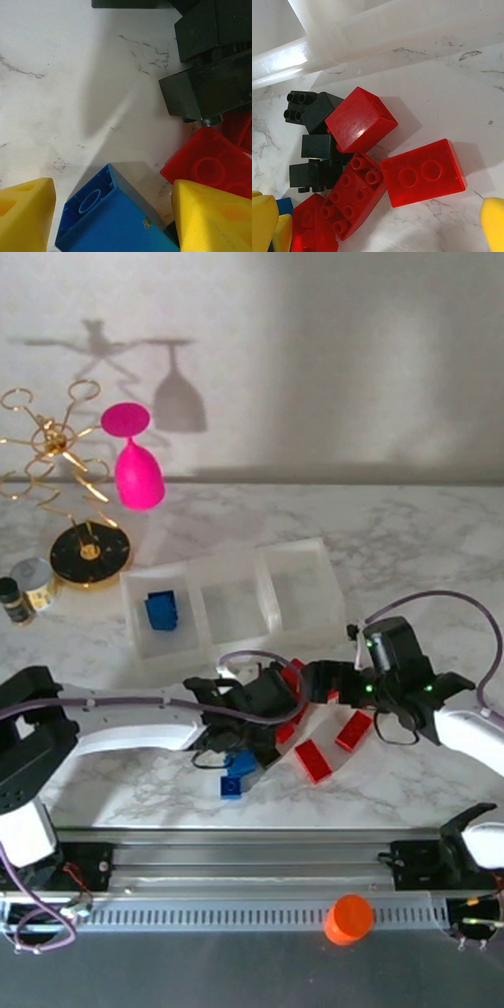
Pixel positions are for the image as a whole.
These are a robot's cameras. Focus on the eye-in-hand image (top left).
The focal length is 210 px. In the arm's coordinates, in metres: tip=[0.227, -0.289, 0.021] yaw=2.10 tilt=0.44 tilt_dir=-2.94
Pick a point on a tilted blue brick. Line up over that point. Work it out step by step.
Tilted blue brick: at (102, 222)
Spot straight below the gripper: (113, 189)
Gap right in the image: about -0.007 m
Gap up in the image: about -0.004 m
Image right, in the arm's axes = (cos(yaw), sin(yaw)) = (cos(2.10), sin(2.10)) = (-0.505, 0.863)
Image up, in the arm's axes = (-sin(yaw), cos(yaw)) = (-0.863, -0.505)
Move = gap right * image right + gap up * image up = -0.007 * (-0.505, 0.863) + (-0.004) * (-0.863, -0.505) = (0.007, -0.004) m
Target = tip + move = (0.227, -0.289) + (0.007, -0.004) = (0.234, -0.293) m
Distance to move = sqrt(0.007^2 + (-0.004)^2) = 0.008 m
Lined up before the move (within 0.02 m)? 0.008 < 0.02, so yes
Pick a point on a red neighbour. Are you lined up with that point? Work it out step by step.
Red neighbour: at (212, 167)
Spot straight below the gripper: (113, 189)
Gap right in the image: about 0.046 m
Gap up in the image: about 0.010 m
Image right, in the arm's axes = (cos(yaw), sin(yaw)) = (cos(2.10), sin(2.10)) = (-0.505, 0.863)
Image up, in the arm's axes = (-sin(yaw), cos(yaw)) = (-0.863, -0.505)
Move = gap right * image right + gap up * image up = 0.046 * (-0.505, 0.863) + 0.010 * (-0.863, -0.505) = (-0.032, 0.035) m
Target = tip + move = (0.227, -0.289) + (-0.032, 0.035) = (0.195, -0.254) m
Distance to move = sqrt((-0.032)^2 + 0.035^2) = 0.047 m
Lined up (within 0.02 m)? 0.047 >= 0.02, so no
